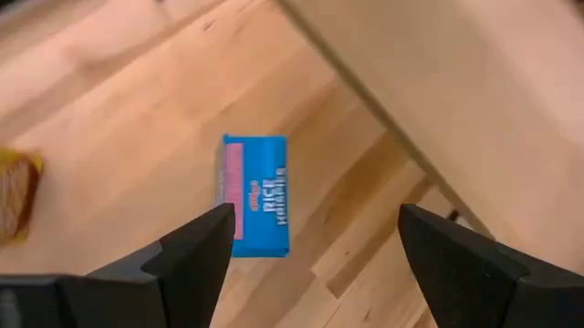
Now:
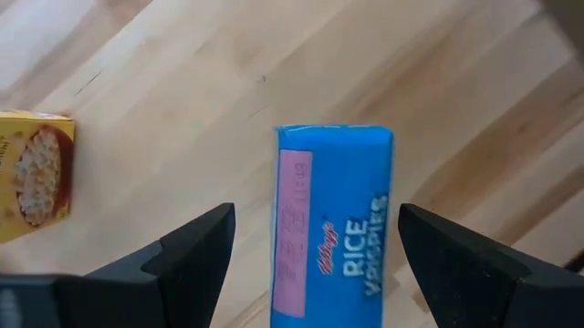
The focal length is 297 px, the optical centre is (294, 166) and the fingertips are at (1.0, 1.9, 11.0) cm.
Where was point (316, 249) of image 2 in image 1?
[248, 196]
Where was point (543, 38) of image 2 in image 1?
[367, 120]
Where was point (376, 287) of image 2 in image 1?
[283, 220]
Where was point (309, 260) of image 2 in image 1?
[245, 203]
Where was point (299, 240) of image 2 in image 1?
[238, 191]
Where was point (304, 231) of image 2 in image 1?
[241, 187]
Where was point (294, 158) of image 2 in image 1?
[233, 147]
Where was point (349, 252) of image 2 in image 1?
[266, 198]
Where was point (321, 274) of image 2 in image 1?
[252, 211]
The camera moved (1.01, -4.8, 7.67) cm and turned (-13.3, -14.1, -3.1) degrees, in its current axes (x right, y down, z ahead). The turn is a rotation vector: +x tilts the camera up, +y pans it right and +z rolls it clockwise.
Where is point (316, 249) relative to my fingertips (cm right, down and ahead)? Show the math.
Same point in image 1: (248, 196)
Lens distortion: small
Without the rotation = (248, 196) rotated by (13.3, 14.1, 3.1) degrees = (322, 126)
Disparity in y = 126 − 249 = -123 px
Pixels from centre = 126 − 166 = -40 px
Depth = (focal length × move down − pixels from centre × move ahead) / disparity = (297 × (-4.8) − (-40) × 7.67) / (-123) = (-1425.6 − (-306.8)) / (-123) = -1118.8 / (-123) = 9.1 cm
Right of the camera = (x − centre x) × depth / focal length = (316 − 294) × 9.1 / 297 = 0.7 cm
Down from the camera = (y − centre y) × depth / focal length = (249 − 166) × 9.1 / 297 = 2.5 cm
Offset = (right, down, depth) − fingertips = (0.7, 2.5, 9.1) − (1.0, 1.9, 11.0) = (-0.3, 0.6, -1.9) cm
Would the fingertips close on that exact spot? yes
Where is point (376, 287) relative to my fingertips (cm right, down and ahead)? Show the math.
Same point in image 1: (283, 220)
Lens distortion: small
Without the rotation = (283, 220) rotated by (13.3, 14.1, 3.1) degrees = (356, 152)
Disparity in y = 152 − 287 = -135 px
Pixels from centre = 152 − 166 = -14 px
Depth = (focal length × move down − pixels from centre × move ahead) / disparity = (297 × (-4.8) − (-14) × 7.67) / (-135) = (-1425.6 − (-107.38)) / (-135) = -1318.22 / (-135) = 9.8 cm
Right of the camera = (x − centre x) × depth / focal length = (376 − 294) × 9.8 / 297 = 2.7 cm
Down from the camera = (y − centre y) × depth / focal length = (287 − 166) × 9.8 / 297 = 4.0 cm
Offset = (right, down, depth) − fingertips = (2.7, 4.0, 9.8) − (1.0, 1.9, 11.0) = (1.7, 2.1, -1.2) cm
Would the fingertips close on that exact spot? maybe
